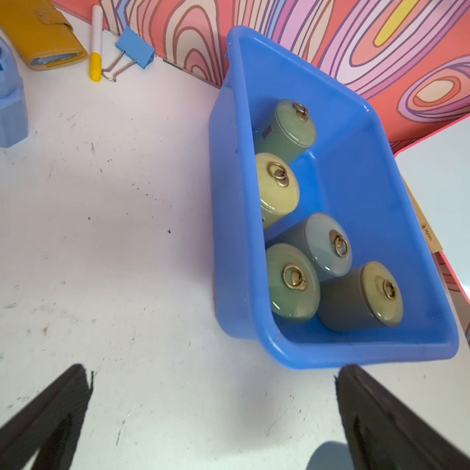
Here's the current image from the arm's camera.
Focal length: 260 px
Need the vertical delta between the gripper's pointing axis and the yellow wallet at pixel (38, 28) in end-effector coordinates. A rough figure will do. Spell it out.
fifteen centimetres up

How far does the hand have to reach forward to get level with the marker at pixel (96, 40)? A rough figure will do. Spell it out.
thirty-eight centimetres

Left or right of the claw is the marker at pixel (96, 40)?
left

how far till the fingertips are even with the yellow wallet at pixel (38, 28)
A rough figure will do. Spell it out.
thirty-three centimetres

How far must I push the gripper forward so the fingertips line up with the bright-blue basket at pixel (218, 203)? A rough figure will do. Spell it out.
twenty-six centimetres

